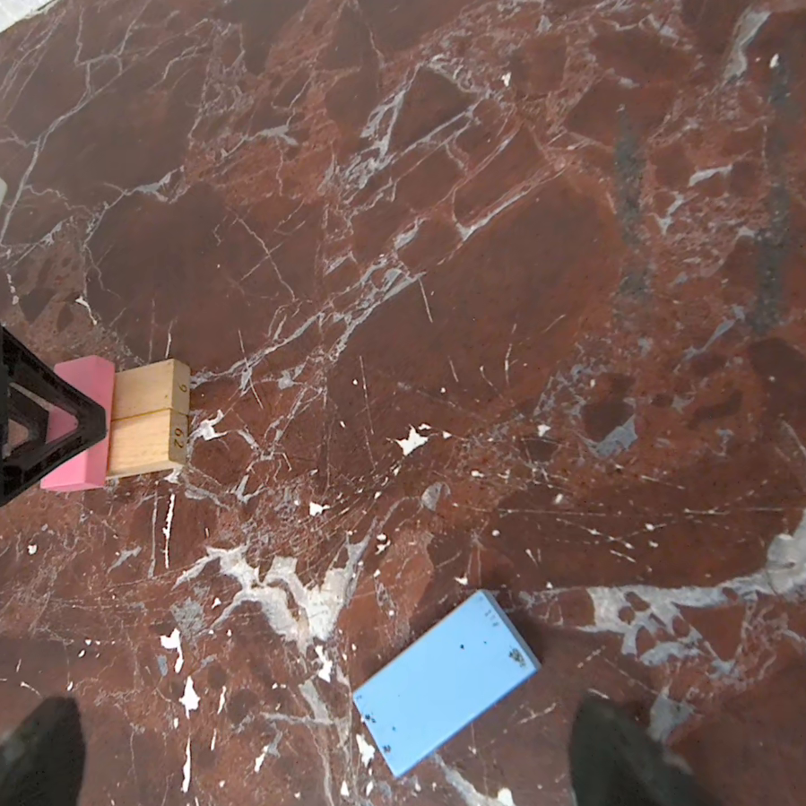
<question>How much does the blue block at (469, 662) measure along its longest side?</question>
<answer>about 2.4 inches</answer>
